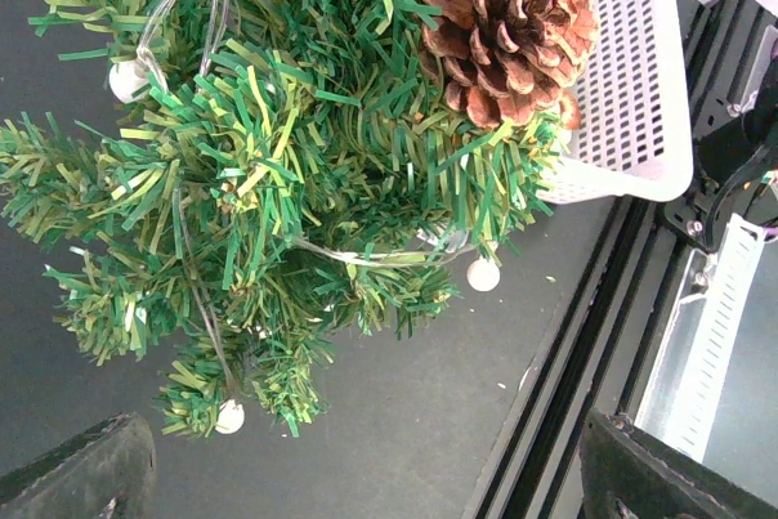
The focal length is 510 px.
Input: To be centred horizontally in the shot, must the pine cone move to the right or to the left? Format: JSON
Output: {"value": "left"}
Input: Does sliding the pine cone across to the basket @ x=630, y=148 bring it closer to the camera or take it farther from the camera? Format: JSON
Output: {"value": "farther"}
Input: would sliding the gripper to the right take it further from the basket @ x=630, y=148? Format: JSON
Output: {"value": false}
